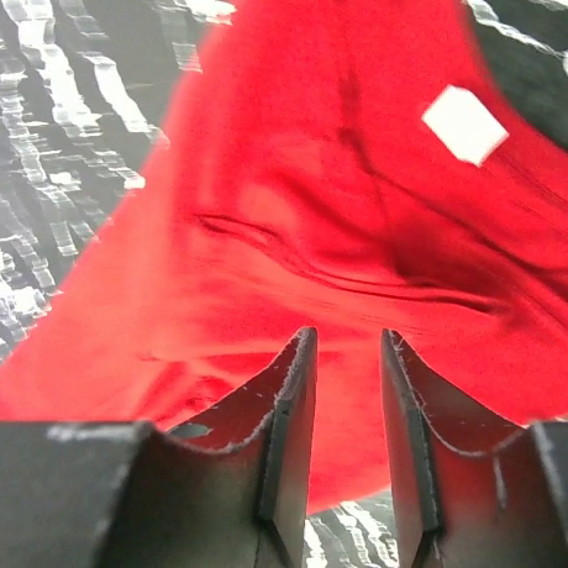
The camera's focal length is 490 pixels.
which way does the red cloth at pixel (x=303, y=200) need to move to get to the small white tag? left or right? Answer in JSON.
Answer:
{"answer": "right"}
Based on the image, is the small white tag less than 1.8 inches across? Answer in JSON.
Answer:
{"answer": true}
